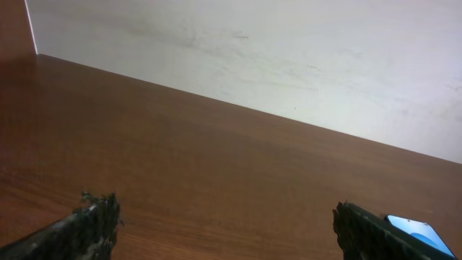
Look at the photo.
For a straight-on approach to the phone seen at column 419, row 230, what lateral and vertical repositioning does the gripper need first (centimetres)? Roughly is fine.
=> 29 centimetres right, then 23 centimetres down.
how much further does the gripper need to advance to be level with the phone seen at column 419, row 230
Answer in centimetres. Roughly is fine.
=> 19 centimetres.
